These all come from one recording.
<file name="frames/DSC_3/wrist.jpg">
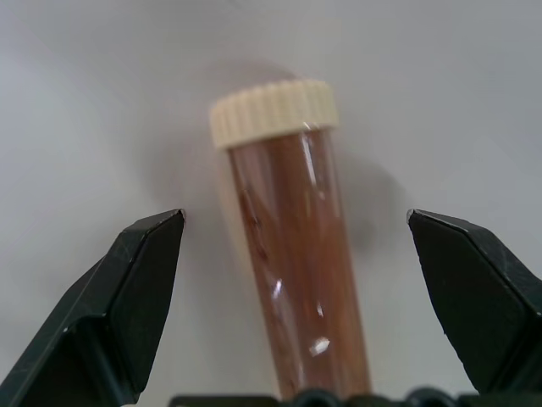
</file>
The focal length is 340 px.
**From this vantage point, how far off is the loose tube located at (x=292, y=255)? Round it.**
0.09 m

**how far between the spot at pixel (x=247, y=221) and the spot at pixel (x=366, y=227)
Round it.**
0.04 m

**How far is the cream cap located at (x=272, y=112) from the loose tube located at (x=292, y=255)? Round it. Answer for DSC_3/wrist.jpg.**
0.04 m

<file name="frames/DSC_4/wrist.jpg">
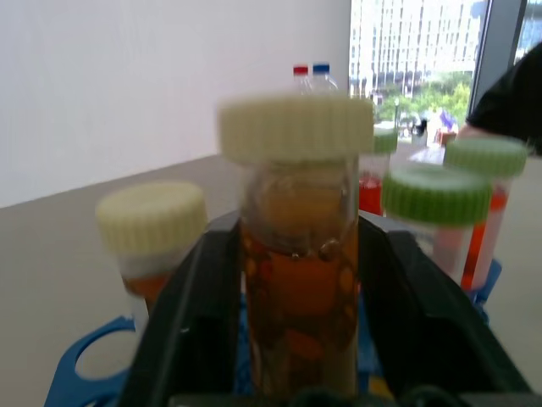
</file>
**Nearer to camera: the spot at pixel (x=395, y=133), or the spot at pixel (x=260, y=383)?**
the spot at pixel (x=260, y=383)

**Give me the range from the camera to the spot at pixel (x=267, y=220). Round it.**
0.08 m

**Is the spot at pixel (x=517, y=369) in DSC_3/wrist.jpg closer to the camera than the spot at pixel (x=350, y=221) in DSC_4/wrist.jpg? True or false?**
true

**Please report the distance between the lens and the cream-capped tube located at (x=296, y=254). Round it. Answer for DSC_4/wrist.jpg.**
0.08 m

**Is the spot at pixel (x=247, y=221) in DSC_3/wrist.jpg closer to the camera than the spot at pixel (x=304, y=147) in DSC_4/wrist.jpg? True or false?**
false

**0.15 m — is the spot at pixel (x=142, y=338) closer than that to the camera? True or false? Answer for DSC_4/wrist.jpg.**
true

